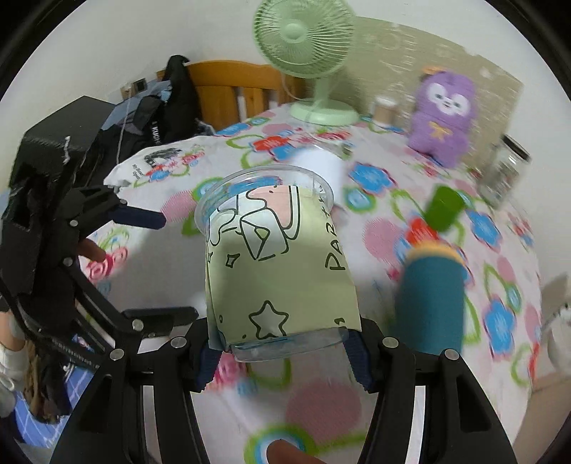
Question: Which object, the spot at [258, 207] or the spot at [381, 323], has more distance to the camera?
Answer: That would be the spot at [381, 323].

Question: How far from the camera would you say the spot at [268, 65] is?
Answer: Roughly 20.2 inches from the viewpoint.

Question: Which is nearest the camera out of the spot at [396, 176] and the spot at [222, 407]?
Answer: The nearer one is the spot at [222, 407].

